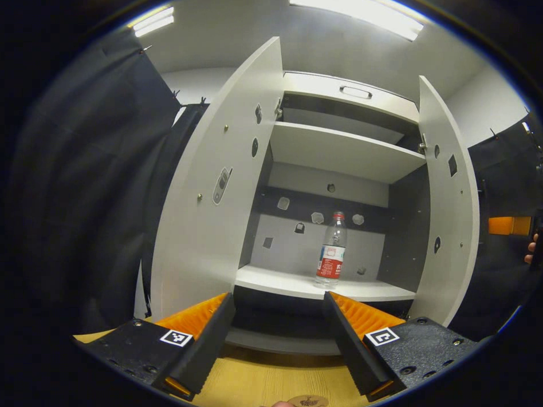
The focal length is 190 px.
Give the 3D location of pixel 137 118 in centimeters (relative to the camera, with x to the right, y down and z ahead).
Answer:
(-62.2, -44.4, 58.8)

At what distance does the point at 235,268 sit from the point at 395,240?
517 mm

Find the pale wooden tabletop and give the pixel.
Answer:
(268, 380)

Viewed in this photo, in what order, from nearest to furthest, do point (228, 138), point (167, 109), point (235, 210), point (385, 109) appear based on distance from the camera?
point (228, 138) → point (235, 210) → point (385, 109) → point (167, 109)

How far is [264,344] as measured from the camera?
377mm

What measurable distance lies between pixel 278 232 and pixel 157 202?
2.060 ft

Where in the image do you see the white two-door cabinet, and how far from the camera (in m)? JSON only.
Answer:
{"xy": [348, 99], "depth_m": 0.425}

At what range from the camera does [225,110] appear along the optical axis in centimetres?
17.6

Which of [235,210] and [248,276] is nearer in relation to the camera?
[235,210]

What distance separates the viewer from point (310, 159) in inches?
23.57

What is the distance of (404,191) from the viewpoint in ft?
1.664

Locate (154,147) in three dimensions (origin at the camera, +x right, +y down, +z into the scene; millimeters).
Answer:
(-616, -334, 778)

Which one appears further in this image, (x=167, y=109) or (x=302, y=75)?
(x=167, y=109)

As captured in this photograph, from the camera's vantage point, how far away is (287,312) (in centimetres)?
57.7

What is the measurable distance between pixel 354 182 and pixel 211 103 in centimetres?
61.3

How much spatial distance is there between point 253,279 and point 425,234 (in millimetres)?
465

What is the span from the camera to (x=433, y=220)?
0.325 m

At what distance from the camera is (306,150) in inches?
21.30

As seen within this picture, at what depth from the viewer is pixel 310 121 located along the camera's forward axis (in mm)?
586
